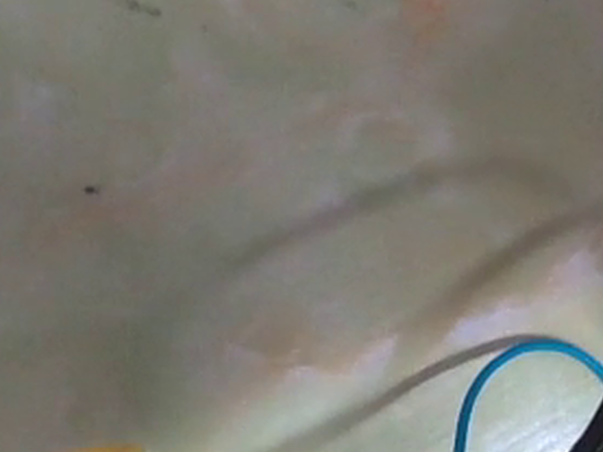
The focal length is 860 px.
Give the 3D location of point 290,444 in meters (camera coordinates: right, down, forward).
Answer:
(-0.001, 0.036, 0.146)

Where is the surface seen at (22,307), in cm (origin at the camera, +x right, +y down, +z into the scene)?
(-4.1, 1.2, 13.5)

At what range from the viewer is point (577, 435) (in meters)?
0.160

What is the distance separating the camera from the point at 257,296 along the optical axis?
14.4cm

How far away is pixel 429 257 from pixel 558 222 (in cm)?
2.8

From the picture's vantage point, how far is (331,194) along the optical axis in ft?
0.485

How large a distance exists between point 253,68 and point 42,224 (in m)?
0.041

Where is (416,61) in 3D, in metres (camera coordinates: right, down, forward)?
(0.021, -0.030, 0.152)

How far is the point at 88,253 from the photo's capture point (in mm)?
138

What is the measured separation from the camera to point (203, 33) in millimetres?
143

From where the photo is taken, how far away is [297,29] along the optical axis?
0.147 metres

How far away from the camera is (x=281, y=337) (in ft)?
0.477

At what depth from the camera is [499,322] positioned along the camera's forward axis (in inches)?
6.14

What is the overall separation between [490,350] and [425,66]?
0.175 ft

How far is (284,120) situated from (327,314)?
34 millimetres

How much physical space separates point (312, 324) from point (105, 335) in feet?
0.108

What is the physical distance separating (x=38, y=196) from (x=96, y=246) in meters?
0.011

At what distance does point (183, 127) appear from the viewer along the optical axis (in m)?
0.142
